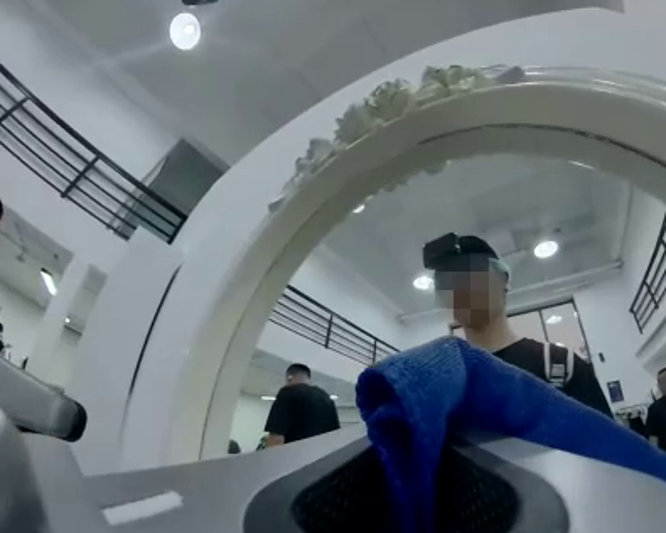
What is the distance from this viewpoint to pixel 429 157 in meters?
0.244

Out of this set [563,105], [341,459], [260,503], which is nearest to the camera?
[260,503]

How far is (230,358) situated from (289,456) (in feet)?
0.883

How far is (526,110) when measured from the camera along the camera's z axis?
134 millimetres

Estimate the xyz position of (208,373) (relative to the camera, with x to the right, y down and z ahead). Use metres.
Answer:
(-0.153, 0.121, 0.292)

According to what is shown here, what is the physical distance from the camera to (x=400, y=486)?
0.231 ft

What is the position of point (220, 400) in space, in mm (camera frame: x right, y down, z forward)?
(-145, 156, 292)

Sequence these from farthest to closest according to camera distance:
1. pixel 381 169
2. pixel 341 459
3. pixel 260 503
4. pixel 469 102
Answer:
pixel 381 169 → pixel 469 102 → pixel 341 459 → pixel 260 503

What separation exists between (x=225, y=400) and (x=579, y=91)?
440 mm

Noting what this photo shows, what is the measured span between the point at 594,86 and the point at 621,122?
0.103 ft

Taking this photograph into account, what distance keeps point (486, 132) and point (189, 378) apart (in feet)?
1.296

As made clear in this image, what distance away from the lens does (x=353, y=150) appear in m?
0.280

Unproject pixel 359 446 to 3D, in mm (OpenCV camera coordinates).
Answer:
(6, 62, 77)

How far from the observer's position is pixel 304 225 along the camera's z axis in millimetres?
332

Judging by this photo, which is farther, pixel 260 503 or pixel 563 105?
pixel 563 105

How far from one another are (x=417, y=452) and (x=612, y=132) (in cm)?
19.1

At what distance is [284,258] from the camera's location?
0.343 m

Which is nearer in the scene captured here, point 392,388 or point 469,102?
point 392,388

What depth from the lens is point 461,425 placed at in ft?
0.259

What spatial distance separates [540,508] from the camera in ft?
0.091

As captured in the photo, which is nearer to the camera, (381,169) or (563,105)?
(563,105)

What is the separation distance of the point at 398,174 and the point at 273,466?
0.285 m

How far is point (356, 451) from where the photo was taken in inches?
2.88
